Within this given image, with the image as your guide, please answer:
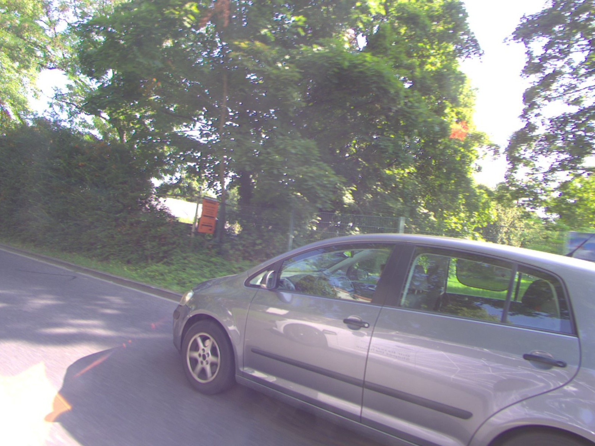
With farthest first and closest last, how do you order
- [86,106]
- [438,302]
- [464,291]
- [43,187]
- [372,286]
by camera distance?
1. [43,187]
2. [86,106]
3. [372,286]
4. [464,291]
5. [438,302]

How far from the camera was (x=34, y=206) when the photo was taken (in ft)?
37.7

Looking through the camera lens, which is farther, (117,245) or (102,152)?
(102,152)

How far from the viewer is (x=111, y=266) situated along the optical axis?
9.24 metres

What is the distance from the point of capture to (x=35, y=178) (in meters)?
11.4

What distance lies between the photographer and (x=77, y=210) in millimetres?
10311

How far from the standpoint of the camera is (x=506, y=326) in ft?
10.8

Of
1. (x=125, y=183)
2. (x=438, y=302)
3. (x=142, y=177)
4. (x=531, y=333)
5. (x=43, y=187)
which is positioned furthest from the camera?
(x=43, y=187)

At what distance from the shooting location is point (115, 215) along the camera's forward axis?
991 centimetres

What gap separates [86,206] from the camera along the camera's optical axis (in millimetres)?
10146

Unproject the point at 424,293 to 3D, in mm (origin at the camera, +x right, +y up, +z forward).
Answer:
(900, -482, 2580)

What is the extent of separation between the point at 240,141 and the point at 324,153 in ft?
7.79

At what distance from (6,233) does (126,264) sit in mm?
5934

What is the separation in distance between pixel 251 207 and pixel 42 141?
24.9 feet

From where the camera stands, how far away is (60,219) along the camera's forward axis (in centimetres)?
1073

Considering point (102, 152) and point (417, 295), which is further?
point (102, 152)

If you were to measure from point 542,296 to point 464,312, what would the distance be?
1.22m

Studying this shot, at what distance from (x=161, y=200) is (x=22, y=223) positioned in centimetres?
515

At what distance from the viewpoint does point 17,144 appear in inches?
467

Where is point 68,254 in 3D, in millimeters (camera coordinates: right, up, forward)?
(-6445, -868, 10382)

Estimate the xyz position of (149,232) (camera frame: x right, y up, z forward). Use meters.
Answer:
(-3.77, -0.22, 9.38)

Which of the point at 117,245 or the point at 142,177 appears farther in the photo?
the point at 142,177

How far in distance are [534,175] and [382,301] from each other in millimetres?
16108
